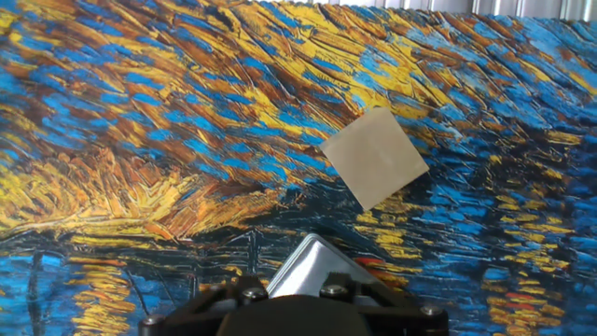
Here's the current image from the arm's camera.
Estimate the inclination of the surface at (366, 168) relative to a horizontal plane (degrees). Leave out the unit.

2

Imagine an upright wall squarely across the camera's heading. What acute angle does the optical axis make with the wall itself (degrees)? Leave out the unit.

7

